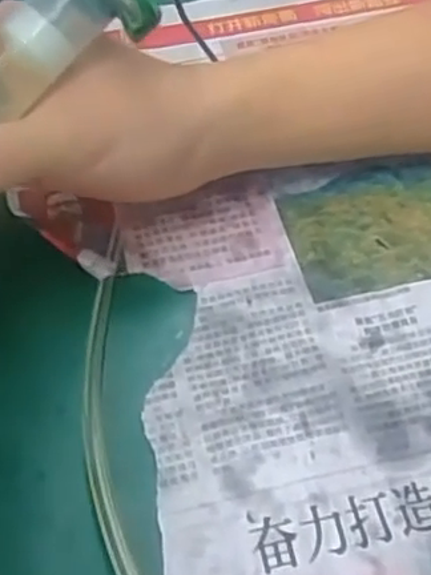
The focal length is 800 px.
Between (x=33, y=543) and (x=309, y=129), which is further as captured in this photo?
(x=309, y=129)

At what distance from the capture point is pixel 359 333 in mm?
315

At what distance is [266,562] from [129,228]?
0.143m

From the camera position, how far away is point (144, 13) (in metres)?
0.262

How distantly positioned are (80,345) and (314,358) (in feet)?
0.291

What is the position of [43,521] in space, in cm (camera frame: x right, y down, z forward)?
(-5.8, 7.8, 28.0)

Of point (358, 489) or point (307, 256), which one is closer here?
point (358, 489)

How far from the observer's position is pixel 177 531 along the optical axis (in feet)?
0.892

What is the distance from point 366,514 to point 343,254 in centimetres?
10.6

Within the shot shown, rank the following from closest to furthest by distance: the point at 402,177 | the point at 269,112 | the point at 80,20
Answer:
the point at 80,20, the point at 269,112, the point at 402,177

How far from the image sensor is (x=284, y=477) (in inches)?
11.14

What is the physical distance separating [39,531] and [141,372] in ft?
0.213

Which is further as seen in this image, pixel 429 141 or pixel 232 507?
pixel 429 141

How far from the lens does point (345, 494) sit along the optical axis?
28.0 cm

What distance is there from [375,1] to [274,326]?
21.3cm

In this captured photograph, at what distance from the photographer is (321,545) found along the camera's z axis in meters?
0.272

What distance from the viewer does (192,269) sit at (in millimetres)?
331

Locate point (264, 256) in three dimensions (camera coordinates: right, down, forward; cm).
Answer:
(2.0, -1.4, 33.5)

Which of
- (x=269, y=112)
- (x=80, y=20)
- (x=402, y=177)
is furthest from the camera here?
(x=402, y=177)

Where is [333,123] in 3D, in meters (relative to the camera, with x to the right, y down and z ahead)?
(0.048, -0.067, 0.319)

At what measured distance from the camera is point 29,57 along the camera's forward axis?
10.28 inches

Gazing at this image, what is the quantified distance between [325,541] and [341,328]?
8.0 centimetres

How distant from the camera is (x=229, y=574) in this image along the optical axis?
0.267 metres
